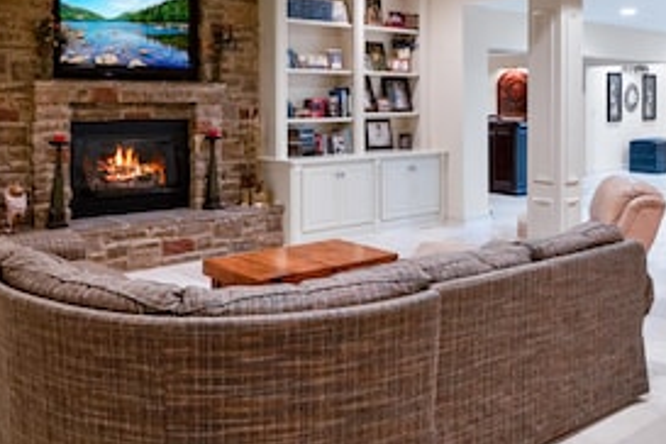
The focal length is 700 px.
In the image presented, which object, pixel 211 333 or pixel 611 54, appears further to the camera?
pixel 611 54

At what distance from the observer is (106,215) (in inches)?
221

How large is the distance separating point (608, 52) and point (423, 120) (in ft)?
14.3

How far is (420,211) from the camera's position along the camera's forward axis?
7.39 meters

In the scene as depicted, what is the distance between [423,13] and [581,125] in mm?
3741

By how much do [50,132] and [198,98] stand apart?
1.28 metres

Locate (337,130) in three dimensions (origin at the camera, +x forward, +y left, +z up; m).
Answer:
(7.12, -0.05, 0.97)

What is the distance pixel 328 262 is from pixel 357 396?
1800mm

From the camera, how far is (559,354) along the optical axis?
2792mm

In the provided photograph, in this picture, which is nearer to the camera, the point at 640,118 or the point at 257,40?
the point at 257,40

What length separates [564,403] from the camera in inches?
112

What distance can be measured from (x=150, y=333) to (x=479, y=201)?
6214 mm

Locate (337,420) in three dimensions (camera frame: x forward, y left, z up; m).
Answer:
(2.14, -0.01, -0.56)

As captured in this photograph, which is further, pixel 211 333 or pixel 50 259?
pixel 50 259

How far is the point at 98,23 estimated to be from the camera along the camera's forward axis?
533cm

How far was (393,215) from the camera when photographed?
7.12 metres

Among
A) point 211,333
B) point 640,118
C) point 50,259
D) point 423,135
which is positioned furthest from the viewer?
point 640,118

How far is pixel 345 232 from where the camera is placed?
22.1 ft

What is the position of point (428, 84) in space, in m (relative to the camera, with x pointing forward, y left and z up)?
(7.50, -1.03, 1.53)

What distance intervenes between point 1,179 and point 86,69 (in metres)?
1.03

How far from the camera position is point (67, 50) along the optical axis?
5.21m

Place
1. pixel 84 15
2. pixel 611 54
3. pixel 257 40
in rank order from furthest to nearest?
pixel 611 54 → pixel 257 40 → pixel 84 15

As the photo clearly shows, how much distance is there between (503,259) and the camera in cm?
262
